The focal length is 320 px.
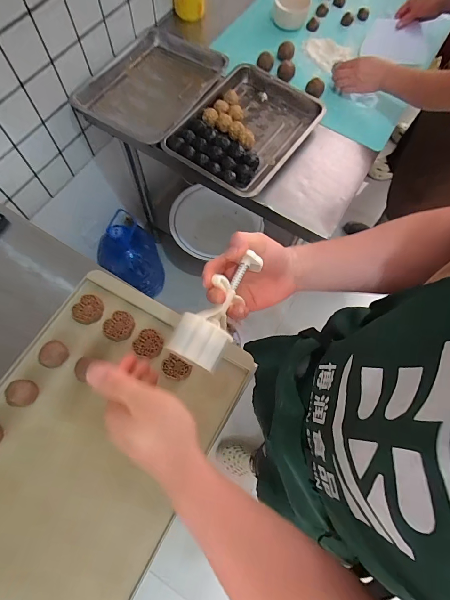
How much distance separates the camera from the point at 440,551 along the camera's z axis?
18.0cm

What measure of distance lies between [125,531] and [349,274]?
1.829 feet

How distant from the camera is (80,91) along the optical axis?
31.10 inches

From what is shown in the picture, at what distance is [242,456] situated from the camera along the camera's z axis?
1190 millimetres

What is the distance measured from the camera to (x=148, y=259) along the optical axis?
3.977 feet

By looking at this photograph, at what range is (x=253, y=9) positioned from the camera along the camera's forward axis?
2.734ft

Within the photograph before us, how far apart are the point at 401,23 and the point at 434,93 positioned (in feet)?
0.963

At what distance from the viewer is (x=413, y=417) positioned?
219mm

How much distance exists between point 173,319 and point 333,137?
0.621 meters

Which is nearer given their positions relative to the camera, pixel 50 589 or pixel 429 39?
pixel 50 589

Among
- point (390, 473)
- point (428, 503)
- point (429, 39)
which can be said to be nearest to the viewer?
point (428, 503)

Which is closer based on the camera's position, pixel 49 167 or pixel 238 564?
pixel 238 564

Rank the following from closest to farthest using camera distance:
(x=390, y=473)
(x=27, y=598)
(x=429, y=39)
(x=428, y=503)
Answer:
(x=428, y=503)
(x=390, y=473)
(x=27, y=598)
(x=429, y=39)

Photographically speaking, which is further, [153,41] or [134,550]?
[153,41]

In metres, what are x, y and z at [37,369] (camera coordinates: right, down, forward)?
(-0.352, 0.130, 0.595)

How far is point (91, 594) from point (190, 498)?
0.397 metres

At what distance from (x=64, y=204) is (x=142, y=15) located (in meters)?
0.617

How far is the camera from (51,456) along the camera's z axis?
0.561 m

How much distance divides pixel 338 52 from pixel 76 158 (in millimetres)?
809

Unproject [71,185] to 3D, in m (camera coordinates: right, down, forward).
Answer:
(-0.515, -0.385, 1.064)

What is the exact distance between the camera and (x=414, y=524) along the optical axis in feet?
0.653

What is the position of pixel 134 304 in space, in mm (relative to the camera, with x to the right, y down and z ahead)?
(-185, 10, 649)

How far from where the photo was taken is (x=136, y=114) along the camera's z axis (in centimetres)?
83.7
